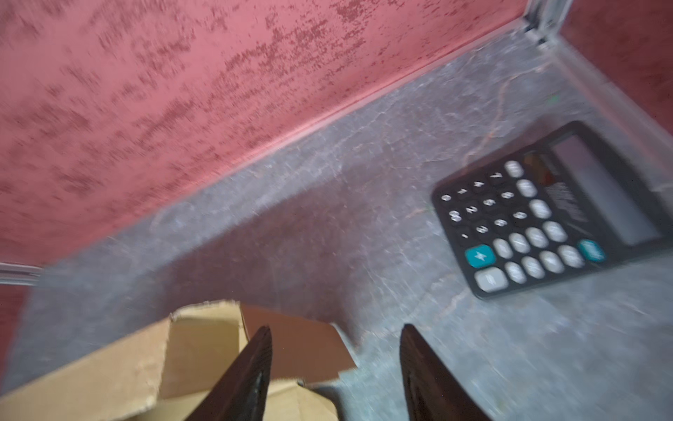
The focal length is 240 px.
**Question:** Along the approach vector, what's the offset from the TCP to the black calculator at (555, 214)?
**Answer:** In the gripper's forward direction, the gap from the tips to the black calculator at (555, 214) measures 12.2 cm.

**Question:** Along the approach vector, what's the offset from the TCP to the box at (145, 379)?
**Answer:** In the gripper's forward direction, the gap from the tips to the box at (145, 379) measures 3.0 cm.

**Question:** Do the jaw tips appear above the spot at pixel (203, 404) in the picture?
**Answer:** Yes.

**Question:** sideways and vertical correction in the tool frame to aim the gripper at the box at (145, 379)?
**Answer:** To center the box at (145, 379) on the tool axis, the gripper moves 12.1 cm to the left and 7.8 cm down.

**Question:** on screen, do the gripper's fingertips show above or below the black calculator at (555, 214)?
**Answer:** The gripper's fingertips appear below the black calculator at (555, 214) in the image.

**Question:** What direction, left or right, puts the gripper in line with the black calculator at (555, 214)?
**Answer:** In this image, the black calculator at (555, 214) sits on the gripper's right.

